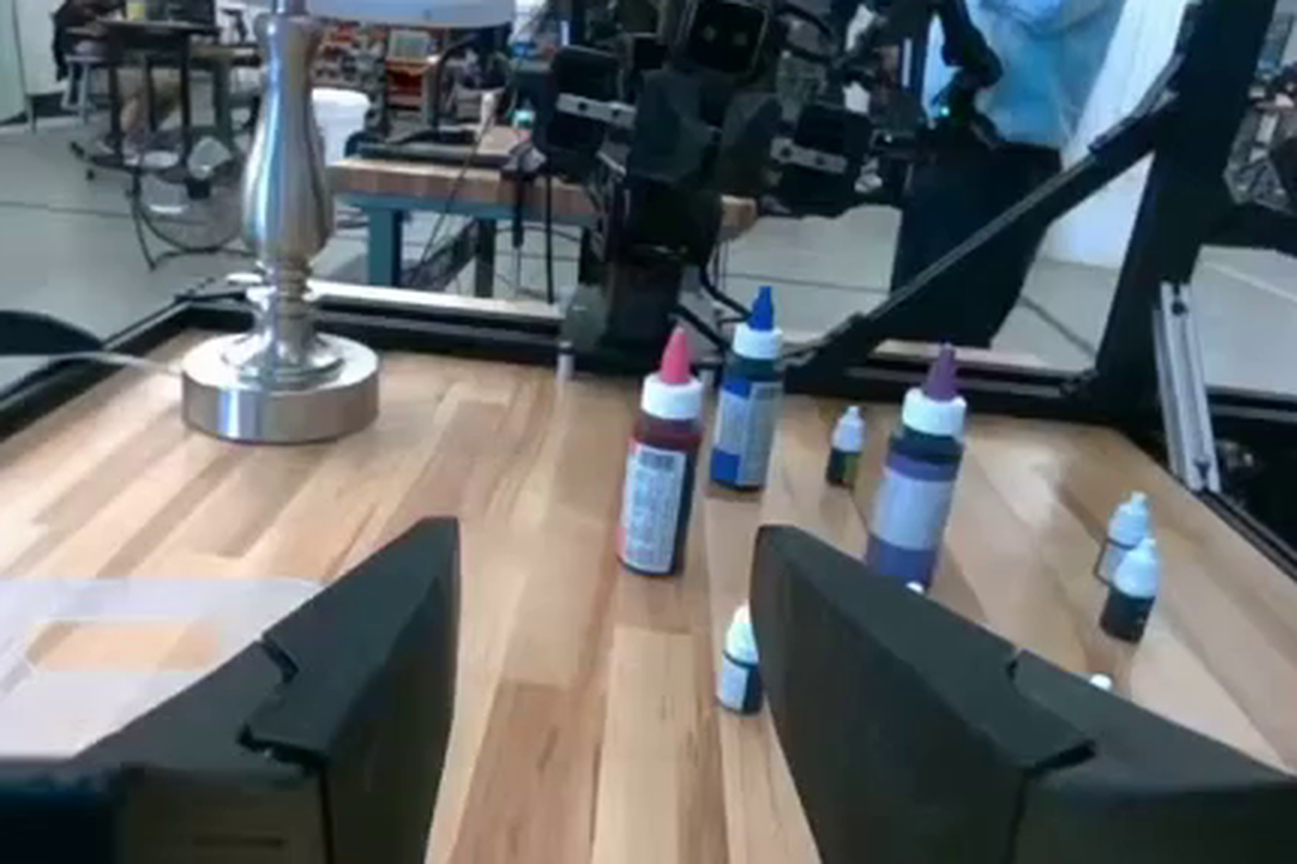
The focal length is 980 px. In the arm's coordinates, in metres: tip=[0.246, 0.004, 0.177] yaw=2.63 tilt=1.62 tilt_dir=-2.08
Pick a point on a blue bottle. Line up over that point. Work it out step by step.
Blue bottle: at (928, 444)
Spot straight below the gripper: below the image
Gap right in the image ≈ 0.177 m
Gap up in the image ≈ 0.330 m
Image right, in the arm's axes = (cos(yaw), sin(yaw)) = (cos(2.63), sin(2.63)) = (-0.872, 0.490)
Image up, in the arm's axes = (-sin(yaw), cos(yaw)) = (-0.490, -0.872)
Move = gap right × image right + gap up × image up = 0.177 × (-0.872, 0.490) + 0.330 × (-0.490, -0.872) = (-0.316, -0.201) m
Target = tip + move = (0.246, 0.004) + (-0.316, -0.201) = (-0.070, -0.197) m
Length of the move = √((-0.316)² + (-0.201)²) = 0.375 m
Already lined up (within 0.02 m)? 0.375 ≥ 0.02, so no
